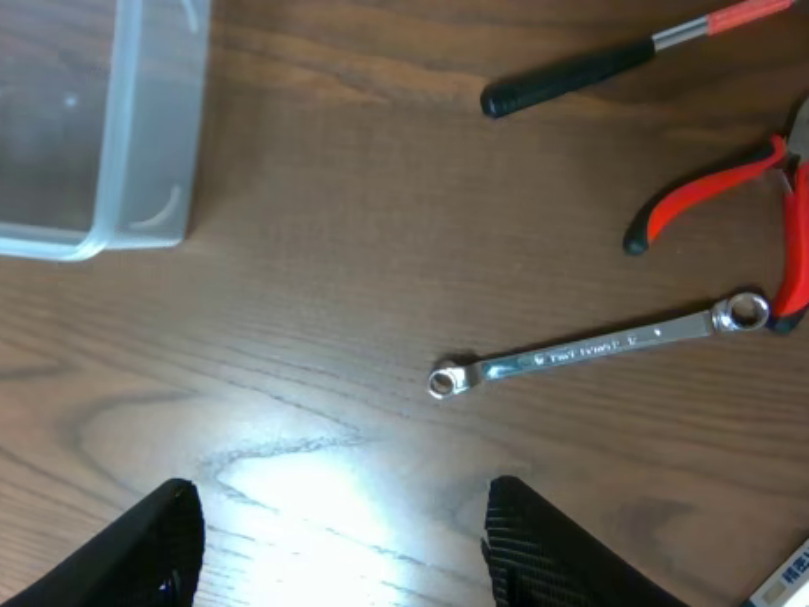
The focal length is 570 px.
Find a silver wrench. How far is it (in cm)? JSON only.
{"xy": [739, 314], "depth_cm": 27.4}
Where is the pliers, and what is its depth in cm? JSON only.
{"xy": [790, 152], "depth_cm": 26.3}
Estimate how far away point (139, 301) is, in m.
0.344
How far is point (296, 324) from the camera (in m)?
0.324
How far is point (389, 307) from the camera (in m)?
0.312
